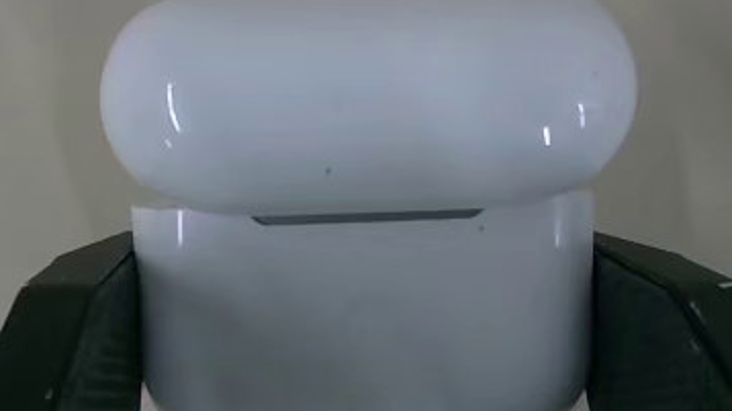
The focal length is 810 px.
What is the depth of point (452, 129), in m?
0.073
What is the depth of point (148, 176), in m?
0.080
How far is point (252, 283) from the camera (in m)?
0.083
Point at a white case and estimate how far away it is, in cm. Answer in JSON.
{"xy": [367, 232], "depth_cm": 8.1}
